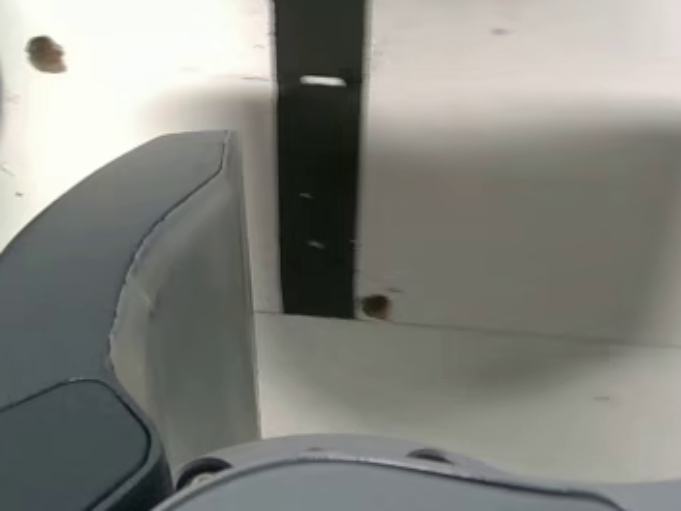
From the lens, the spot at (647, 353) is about 206 millimeters away.
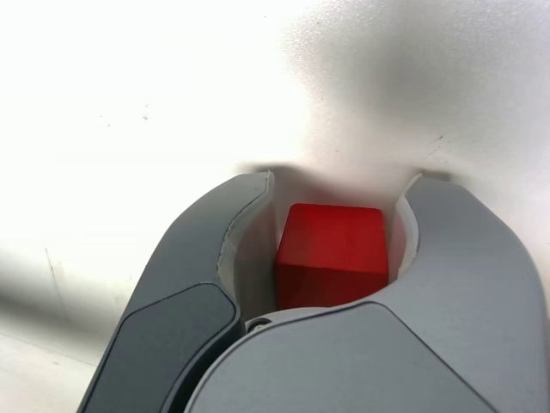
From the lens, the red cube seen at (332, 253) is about 117 millimeters away.
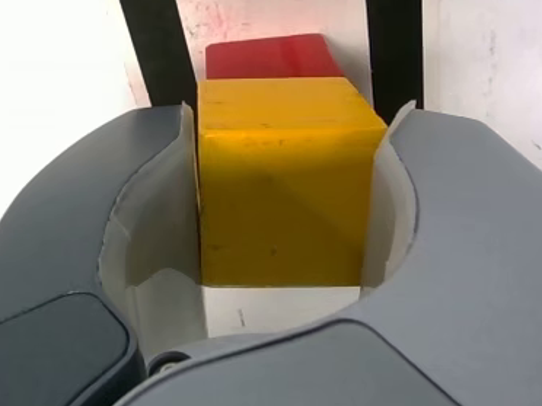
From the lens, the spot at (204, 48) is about 192 millimeters away.
